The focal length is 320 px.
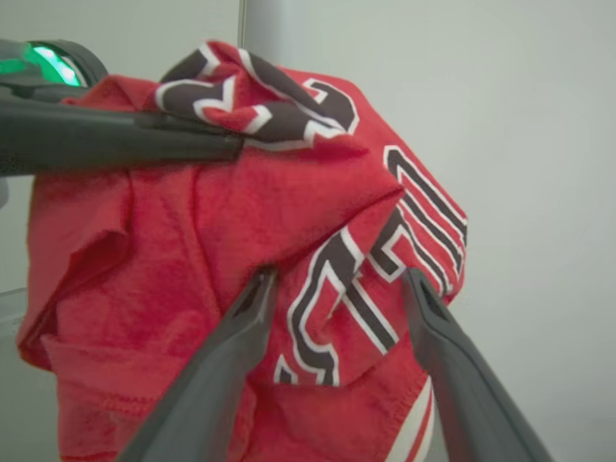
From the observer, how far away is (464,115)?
457 mm

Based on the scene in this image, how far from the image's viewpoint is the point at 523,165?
0.431 metres

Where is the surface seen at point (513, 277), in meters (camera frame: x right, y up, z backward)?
(0.322, -0.072, -0.452)

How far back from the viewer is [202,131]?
0.100 m

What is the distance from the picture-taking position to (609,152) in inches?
14.67

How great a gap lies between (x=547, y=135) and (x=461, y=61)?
0.166m

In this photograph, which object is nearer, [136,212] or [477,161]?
[136,212]

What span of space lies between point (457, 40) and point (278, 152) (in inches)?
19.14

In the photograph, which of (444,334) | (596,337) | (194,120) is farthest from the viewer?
(596,337)

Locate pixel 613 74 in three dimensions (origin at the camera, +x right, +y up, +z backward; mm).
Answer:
(392, 206, -360)

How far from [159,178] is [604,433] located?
0.684 metres

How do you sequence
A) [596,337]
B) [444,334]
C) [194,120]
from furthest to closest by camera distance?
[596,337] > [194,120] > [444,334]

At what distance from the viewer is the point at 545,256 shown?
0.436 meters

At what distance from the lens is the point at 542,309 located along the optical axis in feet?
1.448

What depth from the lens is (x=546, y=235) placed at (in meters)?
0.433

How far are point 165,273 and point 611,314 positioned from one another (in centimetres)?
57.3

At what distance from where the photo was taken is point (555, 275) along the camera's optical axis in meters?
0.433

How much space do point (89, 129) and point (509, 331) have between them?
1.867 ft

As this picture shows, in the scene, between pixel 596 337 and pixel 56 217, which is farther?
pixel 596 337

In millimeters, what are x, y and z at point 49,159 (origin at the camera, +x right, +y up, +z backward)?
(-75, 20, -98)

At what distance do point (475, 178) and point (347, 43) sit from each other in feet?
1.005

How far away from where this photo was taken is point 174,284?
0.102m

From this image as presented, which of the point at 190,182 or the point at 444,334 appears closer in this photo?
the point at 444,334
